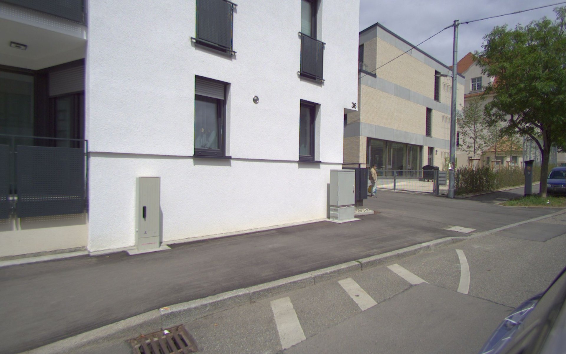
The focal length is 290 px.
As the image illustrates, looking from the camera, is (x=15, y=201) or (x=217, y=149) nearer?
(x=15, y=201)

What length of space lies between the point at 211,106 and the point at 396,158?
26.6 meters

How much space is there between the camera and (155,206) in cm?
511

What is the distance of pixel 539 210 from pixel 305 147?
365 inches

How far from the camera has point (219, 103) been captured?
257 inches

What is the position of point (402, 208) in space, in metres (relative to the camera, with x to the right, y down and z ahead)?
(4.64, 1.26, 10.99)

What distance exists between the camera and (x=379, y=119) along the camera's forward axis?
2216 cm

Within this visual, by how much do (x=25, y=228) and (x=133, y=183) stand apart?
62.3 inches

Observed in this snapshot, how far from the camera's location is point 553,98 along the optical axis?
41.5ft

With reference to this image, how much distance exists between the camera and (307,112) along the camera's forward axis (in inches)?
334

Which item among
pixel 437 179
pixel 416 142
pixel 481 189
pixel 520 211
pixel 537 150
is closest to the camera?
pixel 520 211

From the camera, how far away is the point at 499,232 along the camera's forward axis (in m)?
7.31

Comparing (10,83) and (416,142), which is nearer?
(10,83)

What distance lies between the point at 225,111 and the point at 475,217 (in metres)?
8.34

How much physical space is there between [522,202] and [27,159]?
16.3 metres

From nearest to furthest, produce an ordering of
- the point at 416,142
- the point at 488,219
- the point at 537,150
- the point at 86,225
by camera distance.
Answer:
1. the point at 86,225
2. the point at 488,219
3. the point at 416,142
4. the point at 537,150

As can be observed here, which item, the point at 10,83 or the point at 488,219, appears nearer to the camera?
the point at 10,83

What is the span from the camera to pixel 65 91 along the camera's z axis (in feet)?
18.5

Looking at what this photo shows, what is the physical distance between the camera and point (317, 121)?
8296 millimetres

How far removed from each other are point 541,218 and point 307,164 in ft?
25.9

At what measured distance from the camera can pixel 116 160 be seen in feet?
16.3

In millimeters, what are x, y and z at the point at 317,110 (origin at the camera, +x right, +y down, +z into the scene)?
(1070, -1721, 8285)

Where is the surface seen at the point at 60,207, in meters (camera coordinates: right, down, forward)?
(-3.42, 0.51, 4.57)
